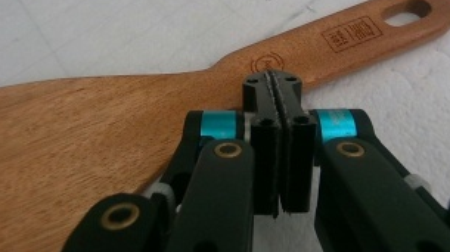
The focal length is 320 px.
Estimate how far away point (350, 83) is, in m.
0.111
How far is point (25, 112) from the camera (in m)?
0.099
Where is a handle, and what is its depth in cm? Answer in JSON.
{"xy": [341, 43], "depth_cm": 10.3}
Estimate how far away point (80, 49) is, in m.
0.135
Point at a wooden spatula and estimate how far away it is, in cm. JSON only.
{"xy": [37, 146], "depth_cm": 9.3}
